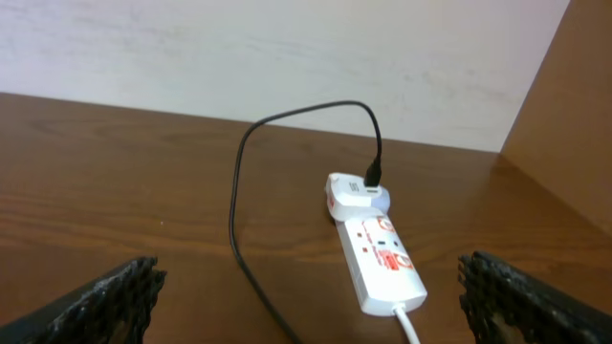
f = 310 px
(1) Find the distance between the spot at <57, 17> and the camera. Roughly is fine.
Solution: I'd say 49 centimetres.
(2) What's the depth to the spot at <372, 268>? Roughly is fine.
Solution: 28 centimetres or so.
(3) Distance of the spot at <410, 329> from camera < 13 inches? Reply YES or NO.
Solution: YES
